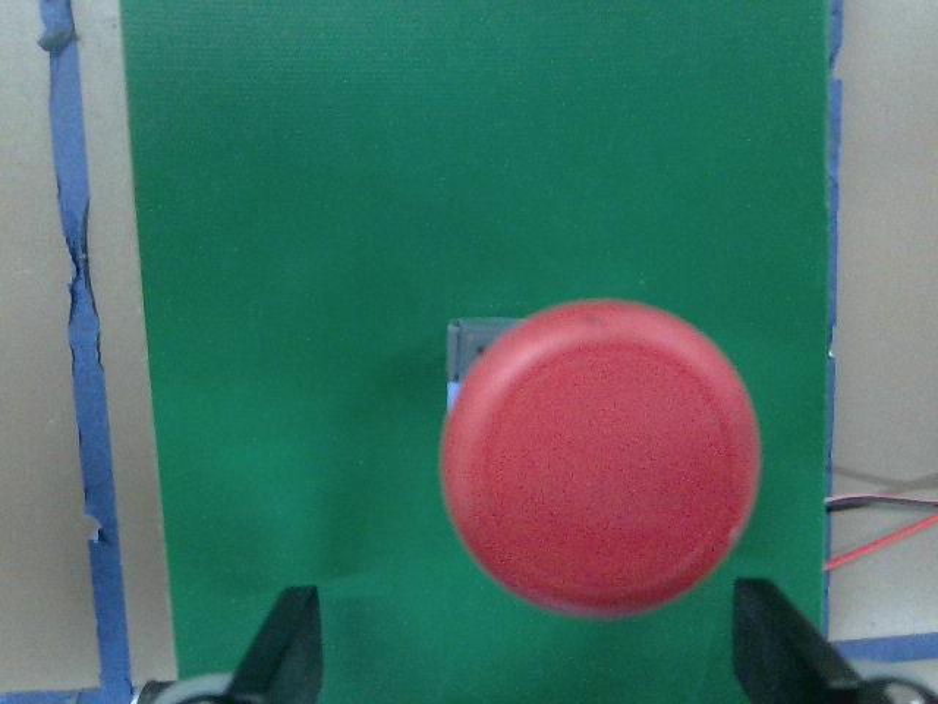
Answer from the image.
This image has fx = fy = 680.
| required lateral move for the red button at (601, 433) | right |
| the red button at (601, 433) depth value | 0.13 m |
| fingers-to-red button at (601, 433) vertical offset, gripper frame | 0.05 m up |
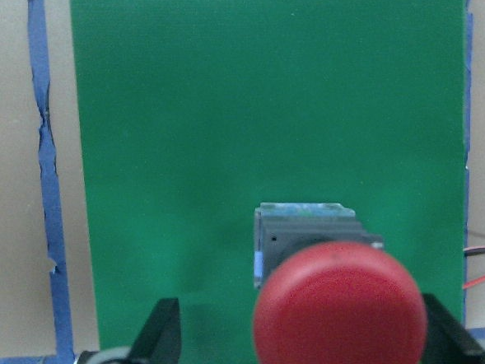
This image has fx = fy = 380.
| the red button at (341, 302) depth value | 0.10 m |
| fingers-to-red button at (341, 302) vertical offset, gripper frame | 0.03 m up |
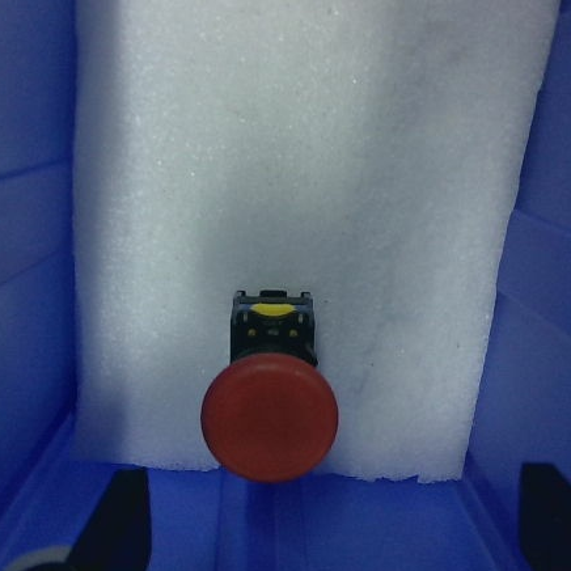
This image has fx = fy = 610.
| the red button at (269, 415) depth value | 0.16 m |
